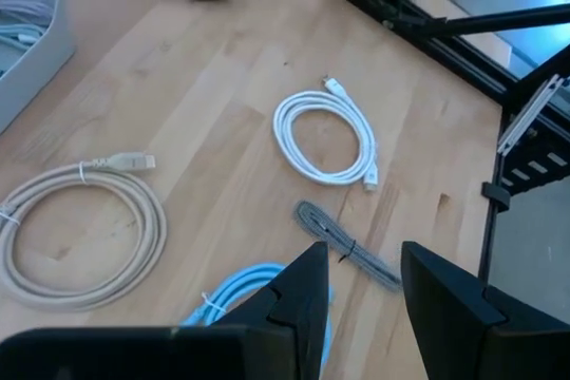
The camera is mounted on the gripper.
Q: Am I, at my fingertips, closer than 50cm to the small white bin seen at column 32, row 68? True or false?
A: true
